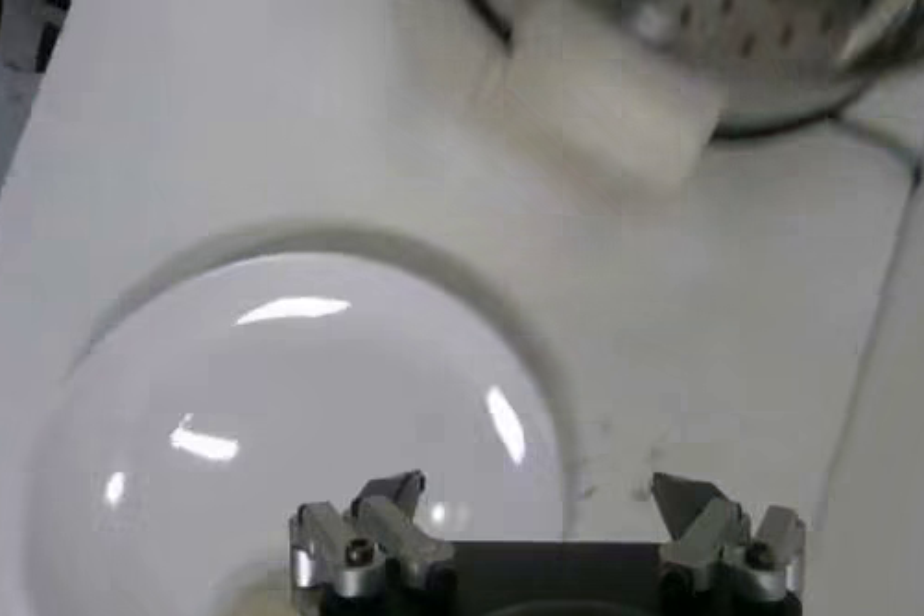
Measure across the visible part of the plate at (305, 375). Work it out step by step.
Actual span: about 30.2 cm
Edge pixels: (29, 535), (514, 357)
Span in the image = sqrt((514 - 29)^2 + (535 - 357)^2) = 517 px
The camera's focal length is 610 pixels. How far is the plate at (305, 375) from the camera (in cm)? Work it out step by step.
Distance = focal length * actual span / span in the image = 610 * 30.2 / 517 = 35.6 cm
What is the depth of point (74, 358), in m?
0.361
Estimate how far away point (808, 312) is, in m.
0.470
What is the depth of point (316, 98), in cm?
38.7
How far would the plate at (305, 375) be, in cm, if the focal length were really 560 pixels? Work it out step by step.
Distance = focal length * actual span / span in the image = 560 * 30.2 / 517 = 32.7 cm
